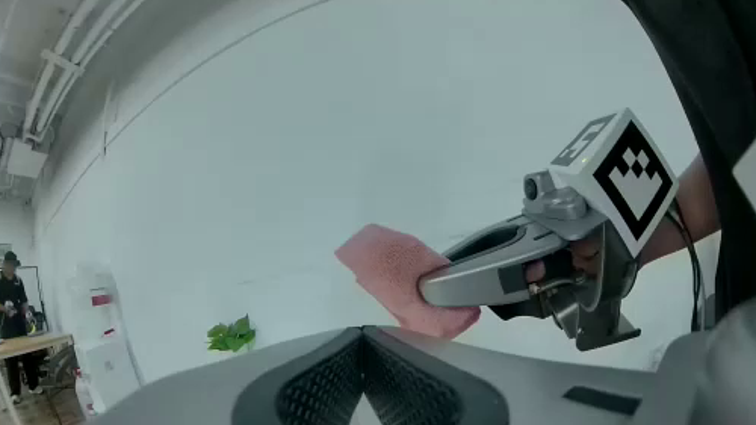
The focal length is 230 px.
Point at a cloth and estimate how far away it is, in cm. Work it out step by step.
Location: (387, 260)
Edges: (386, 306), (437, 255)
Span in the image = sqrt((437 - 386)^2 + (306 - 255)^2) = 72 px
Actual span: about 5.9 cm
Distance from the camera = focal length * actual span / span in the image = 230 * 5.9 / 72 = 18.8 cm
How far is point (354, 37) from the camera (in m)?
0.749
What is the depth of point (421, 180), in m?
0.666
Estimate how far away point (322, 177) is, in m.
0.731
